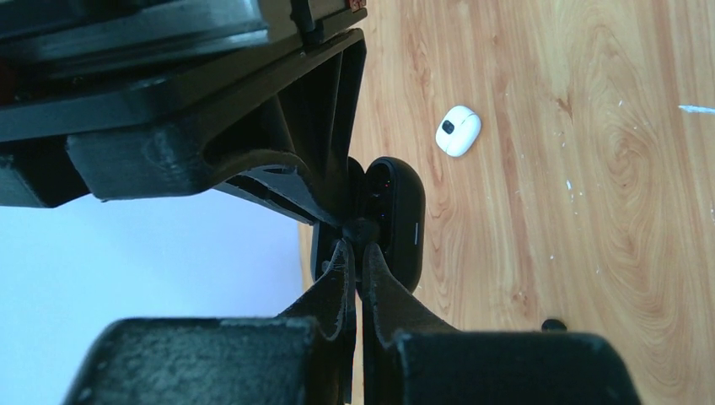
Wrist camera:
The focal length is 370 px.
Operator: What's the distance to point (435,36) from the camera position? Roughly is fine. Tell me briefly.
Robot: 18 in from the camera.
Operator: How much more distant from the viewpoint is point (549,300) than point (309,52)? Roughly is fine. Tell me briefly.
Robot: 10 in, approximately.
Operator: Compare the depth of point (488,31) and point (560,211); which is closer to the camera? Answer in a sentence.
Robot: Point (560,211) is in front.
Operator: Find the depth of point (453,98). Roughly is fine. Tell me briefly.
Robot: 17 in or so.
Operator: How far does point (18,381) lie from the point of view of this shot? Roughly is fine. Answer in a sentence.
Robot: The camera is 17 in from point (18,381).
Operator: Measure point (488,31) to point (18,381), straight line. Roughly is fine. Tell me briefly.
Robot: ~27 in
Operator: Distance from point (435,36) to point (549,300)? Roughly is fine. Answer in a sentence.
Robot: That's roughly 13 in.
